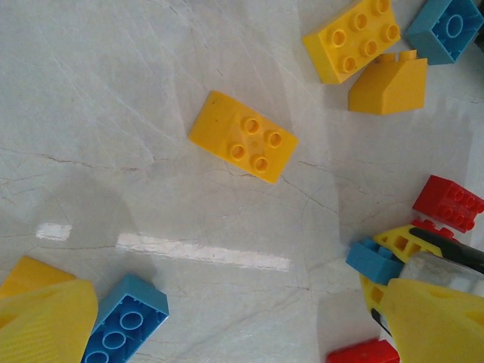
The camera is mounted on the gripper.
which way does the blue brick at [133, 310] need to move to get to the yellow brick at [229, 128]? left or right? Answer: right
Within the camera frame, is the blue brick at [133, 310] situated up or down from the yellow brick at [229, 128]? Answer: down
